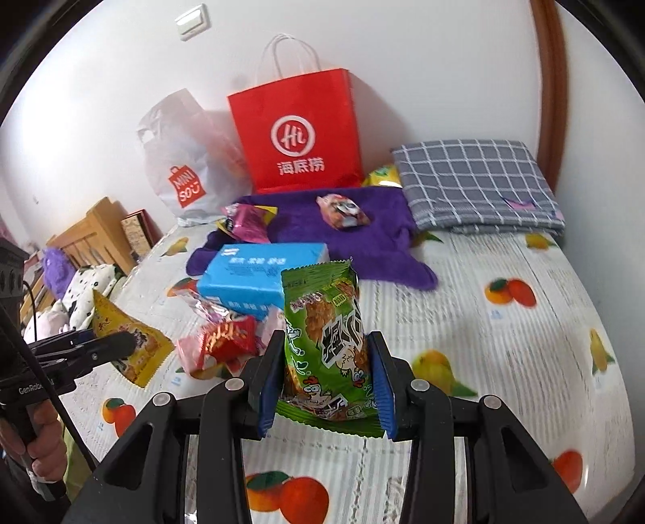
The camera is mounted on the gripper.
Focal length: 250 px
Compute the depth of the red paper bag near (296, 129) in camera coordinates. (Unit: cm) 39.7cm
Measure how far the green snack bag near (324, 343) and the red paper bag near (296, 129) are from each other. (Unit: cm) 42.7cm
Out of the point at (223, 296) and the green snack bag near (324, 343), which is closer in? The green snack bag near (324, 343)
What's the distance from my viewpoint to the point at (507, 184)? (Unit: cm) 38.0cm
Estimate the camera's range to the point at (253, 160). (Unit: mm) 458mm
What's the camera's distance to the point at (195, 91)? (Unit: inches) 16.7in
